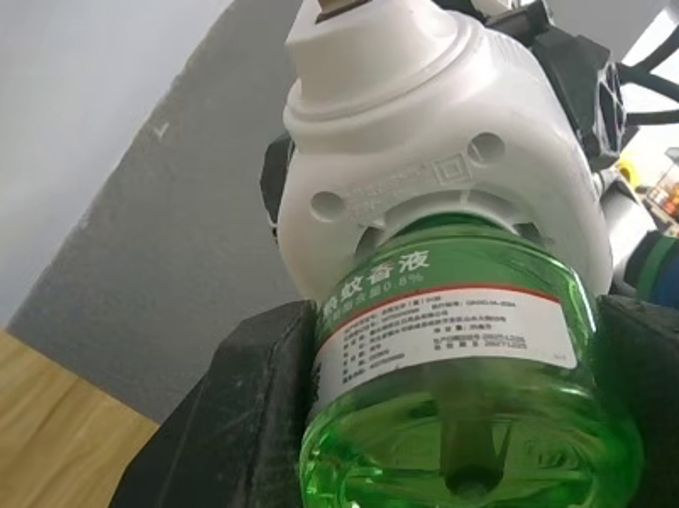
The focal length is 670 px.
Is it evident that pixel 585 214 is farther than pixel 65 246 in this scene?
No

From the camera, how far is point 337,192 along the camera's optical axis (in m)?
0.104

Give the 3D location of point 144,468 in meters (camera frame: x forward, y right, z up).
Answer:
(0.065, -0.019, -0.020)

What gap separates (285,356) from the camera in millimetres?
81

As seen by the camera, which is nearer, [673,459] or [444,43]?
[673,459]

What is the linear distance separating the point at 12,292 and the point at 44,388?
21.3 centimetres

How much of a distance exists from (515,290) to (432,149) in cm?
2.7

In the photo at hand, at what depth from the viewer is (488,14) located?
0.634 feet

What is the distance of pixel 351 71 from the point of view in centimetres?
9.7

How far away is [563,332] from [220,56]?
649 mm

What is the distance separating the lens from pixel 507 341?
2.96 inches

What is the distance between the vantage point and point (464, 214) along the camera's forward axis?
100 millimetres

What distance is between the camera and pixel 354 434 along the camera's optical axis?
3.03 inches

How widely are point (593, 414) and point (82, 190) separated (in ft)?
2.148

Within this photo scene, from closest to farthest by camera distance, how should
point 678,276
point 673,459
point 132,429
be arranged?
point 673,459, point 678,276, point 132,429

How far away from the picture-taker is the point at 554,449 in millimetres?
78

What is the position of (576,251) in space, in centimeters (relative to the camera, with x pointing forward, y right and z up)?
(10.8, 3.9, 0.1)

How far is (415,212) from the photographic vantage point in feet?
0.337

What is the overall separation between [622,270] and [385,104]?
268mm

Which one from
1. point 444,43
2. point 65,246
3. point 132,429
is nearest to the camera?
point 444,43

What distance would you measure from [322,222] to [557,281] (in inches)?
1.53

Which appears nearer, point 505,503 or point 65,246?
point 505,503

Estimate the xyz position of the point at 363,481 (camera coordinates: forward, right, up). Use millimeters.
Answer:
(83, 3, -28)
